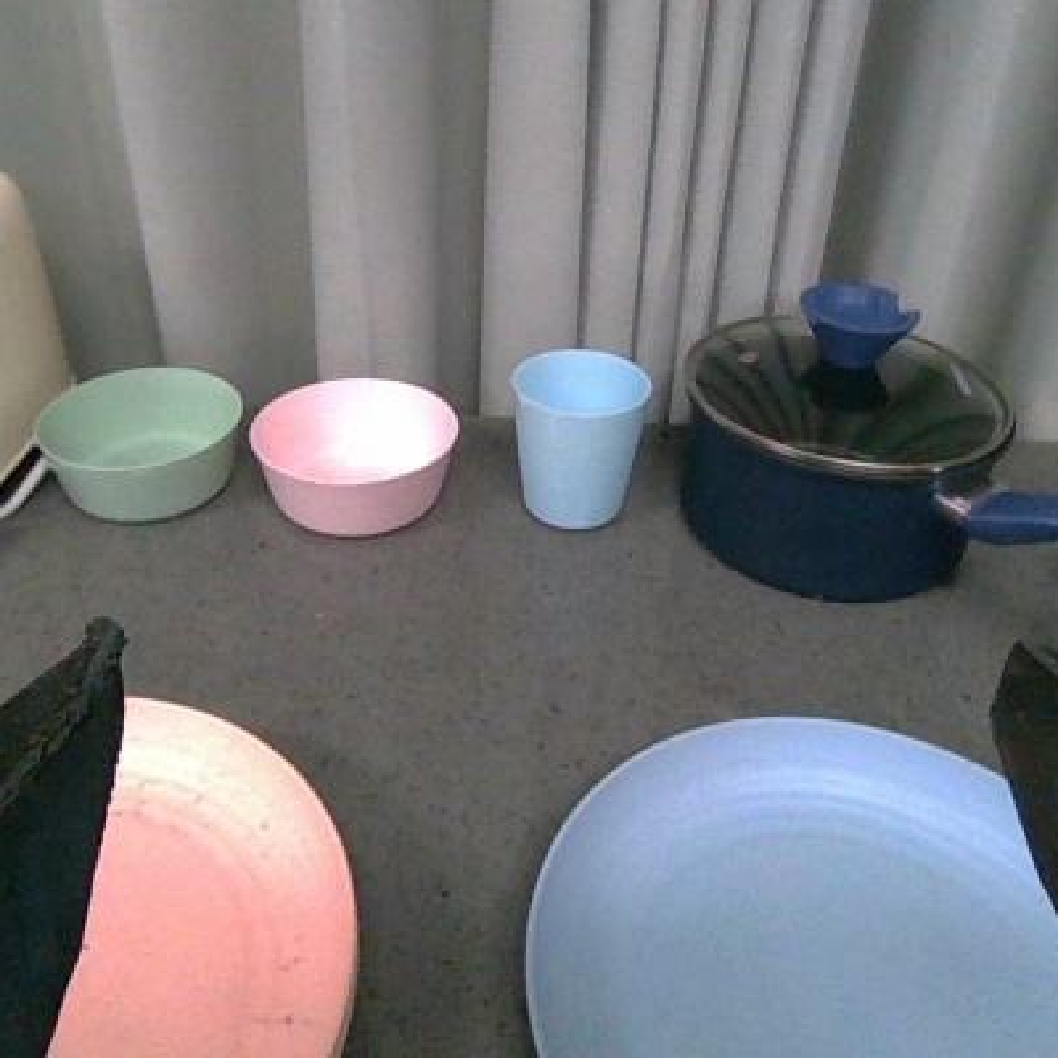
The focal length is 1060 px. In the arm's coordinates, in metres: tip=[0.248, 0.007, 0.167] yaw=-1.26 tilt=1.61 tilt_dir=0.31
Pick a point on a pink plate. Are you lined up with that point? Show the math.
Pink plate: at (218, 950)
Where the gripper would land if lowered straight down: below the image
Gap right in the image ≈ -0.099 m
Gap up in the image ≈ 0.157 m
Image right, in the arm's axes = (cos(yaw), sin(yaw)) = (cos(-1.26), sin(-1.26)) = (0.306, -0.952)
Image up, in the arm's axes = (-sin(yaw), cos(yaw)) = (0.952, 0.306)
Move = gap right * image right + gap up * image up = -0.099 * (0.306, -0.952) + 0.157 * (0.952, 0.306) = (0.119, 0.142) m
New position = tip + move = (0.248, 0.007) + (0.119, 0.142) = (0.367, 0.149) m
Length of the move = sqrt(0.119^2 + 0.142^2) = 0.185 m
Lined up (within 0.02 m)? 0.185 >= 0.02, so no
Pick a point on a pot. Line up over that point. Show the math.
Pot: at (847, 437)
Where the gripper would land if lowered straight down: below the image
Gap right in the image ≈ 0.174 m
Gap up in the image ≈ 0.375 m
Image right, in the arm's axes = (cos(yaw), sin(yaw)) = (cos(-1.26), sin(-1.26)) = (0.306, -0.952)
Image up, in the arm's axes = (-sin(yaw), cos(yaw)) = (0.952, 0.306)
Move = gap right * image right + gap up * image up = 0.174 * (0.306, -0.952) + 0.375 * (0.952, 0.306) = (0.410, -0.051) m
New position = tip + move = (0.248, 0.007) + (0.410, -0.051) = (0.658, -0.044) m
Length of the move = sqrt(0.410^2 + (-0.051)^2) = 0.413 m
Lined up before moving (within 0.02 m)? 0.413 >= 0.02, so no
